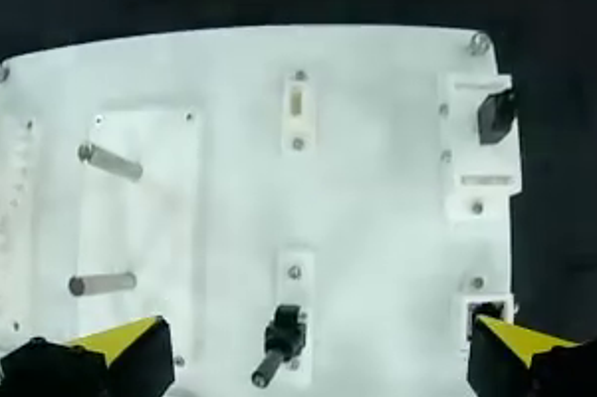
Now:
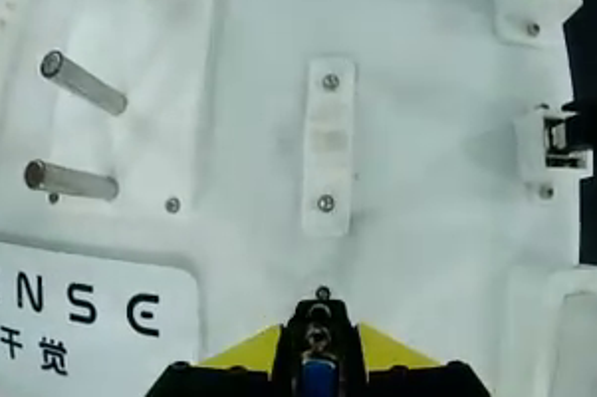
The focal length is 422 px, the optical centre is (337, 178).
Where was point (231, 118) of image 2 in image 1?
[219, 296]
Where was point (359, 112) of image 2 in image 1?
[320, 293]
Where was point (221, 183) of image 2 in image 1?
[215, 345]
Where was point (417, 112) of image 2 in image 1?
[366, 292]
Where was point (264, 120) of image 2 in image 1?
[245, 299]
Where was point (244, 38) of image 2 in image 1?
[226, 228]
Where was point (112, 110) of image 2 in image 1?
[125, 288]
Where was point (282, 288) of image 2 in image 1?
out of view
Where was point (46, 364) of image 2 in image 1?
out of view
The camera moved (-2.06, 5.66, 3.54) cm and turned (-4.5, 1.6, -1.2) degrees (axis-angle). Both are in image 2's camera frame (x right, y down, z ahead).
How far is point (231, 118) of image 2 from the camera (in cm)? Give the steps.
Match in image 1: (219, 296)
Lens distortion: too large to triangulate
Estimated depth ≈ 13.9 cm
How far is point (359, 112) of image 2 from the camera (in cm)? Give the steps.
Match in image 1: (320, 293)
Lens distortion: small
Without the rotation = (320, 293) rotated by (4.5, -1.6, 1.2) degrees = (307, 258)
Shift in y = 258 - 112 = 146 px
Pixels from centre = 258 - 178 = 80 px
Depth = (focal length × move down - pixels from centre × move ahead) / shift = (422 × 5.66 - 80 × 3.54) / 146 = (2388.52 - 283.2) / 146 = 2105.32 / 146 = 14.4 cm
